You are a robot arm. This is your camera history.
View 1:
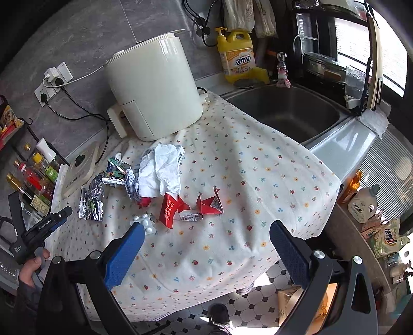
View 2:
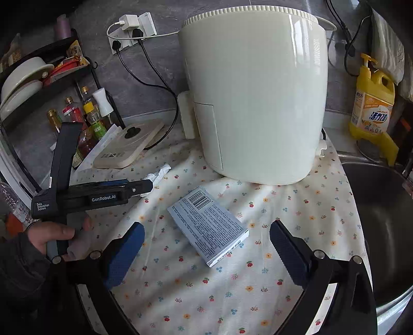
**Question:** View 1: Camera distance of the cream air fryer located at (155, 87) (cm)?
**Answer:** Maybe 30cm.

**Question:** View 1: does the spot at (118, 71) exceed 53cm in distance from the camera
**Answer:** No.

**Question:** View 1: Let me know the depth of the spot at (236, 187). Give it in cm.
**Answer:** I'd estimate 25cm.

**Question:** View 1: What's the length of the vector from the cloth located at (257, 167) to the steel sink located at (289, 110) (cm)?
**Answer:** Somewhere around 43cm.

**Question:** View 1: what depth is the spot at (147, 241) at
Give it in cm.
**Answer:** Looks like 23cm.

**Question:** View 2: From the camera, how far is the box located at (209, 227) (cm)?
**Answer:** The camera is 19cm from the box located at (209, 227).

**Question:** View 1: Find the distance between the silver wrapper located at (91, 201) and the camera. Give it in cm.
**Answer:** Its depth is about 28cm.

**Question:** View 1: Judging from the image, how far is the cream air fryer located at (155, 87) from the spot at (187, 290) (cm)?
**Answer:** 39cm

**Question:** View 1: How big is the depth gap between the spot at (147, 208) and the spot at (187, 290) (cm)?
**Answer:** Roughly 9cm.

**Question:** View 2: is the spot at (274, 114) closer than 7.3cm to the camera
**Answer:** No.

